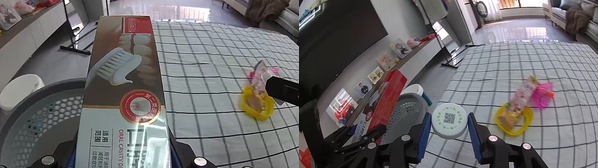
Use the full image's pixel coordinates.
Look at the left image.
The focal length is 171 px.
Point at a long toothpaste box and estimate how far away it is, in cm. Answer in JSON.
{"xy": [124, 122], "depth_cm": 9.6}
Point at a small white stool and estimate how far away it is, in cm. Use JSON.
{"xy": [21, 91], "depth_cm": 69.7}
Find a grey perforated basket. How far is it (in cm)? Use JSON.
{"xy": [35, 122], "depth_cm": 30.1}
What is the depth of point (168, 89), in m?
0.299
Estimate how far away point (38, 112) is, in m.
0.301
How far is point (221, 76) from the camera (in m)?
0.321
